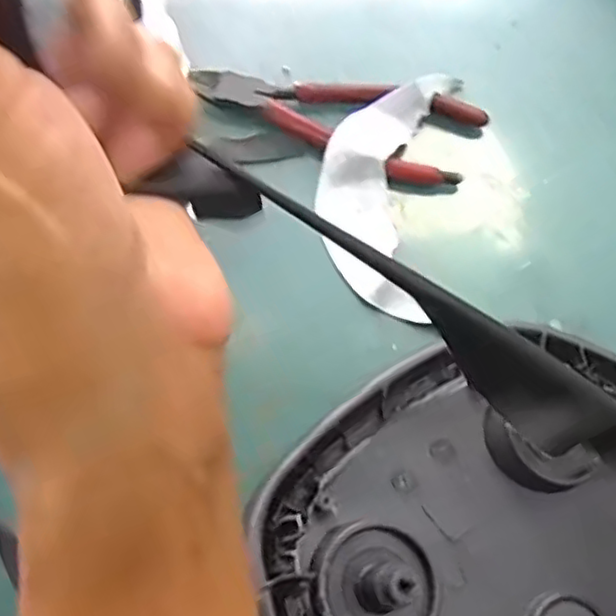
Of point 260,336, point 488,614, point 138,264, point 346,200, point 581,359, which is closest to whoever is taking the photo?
point 138,264

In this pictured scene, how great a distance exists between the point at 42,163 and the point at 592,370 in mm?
224

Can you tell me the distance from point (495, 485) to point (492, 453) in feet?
0.039

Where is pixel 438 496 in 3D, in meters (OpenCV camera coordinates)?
(0.047, 0.068, 0.239)

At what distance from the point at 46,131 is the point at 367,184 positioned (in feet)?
0.816

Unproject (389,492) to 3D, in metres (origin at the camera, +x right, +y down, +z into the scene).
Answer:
(0.029, 0.067, 0.238)

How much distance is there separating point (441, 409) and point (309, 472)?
0.060 metres

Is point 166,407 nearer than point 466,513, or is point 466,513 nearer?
point 166,407

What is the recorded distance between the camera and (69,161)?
4.07 inches

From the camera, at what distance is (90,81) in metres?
0.127

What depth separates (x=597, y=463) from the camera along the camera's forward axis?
0.243 m

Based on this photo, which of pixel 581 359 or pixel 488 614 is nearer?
pixel 488 614

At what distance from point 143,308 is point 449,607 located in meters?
0.164

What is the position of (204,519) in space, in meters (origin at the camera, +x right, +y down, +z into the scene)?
(-0.022, 0.044, 0.137)

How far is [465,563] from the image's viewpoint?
0.228 metres

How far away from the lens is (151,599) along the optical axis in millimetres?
132

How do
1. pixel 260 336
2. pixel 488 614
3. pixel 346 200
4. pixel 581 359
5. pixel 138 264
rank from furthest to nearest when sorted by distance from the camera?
pixel 346 200 > pixel 260 336 > pixel 581 359 > pixel 488 614 > pixel 138 264

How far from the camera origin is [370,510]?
234 millimetres

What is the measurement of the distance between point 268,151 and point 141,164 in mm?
210

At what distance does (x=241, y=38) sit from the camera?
0.379 m

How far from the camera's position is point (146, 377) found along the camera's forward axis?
0.386ft

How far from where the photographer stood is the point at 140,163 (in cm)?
14.1
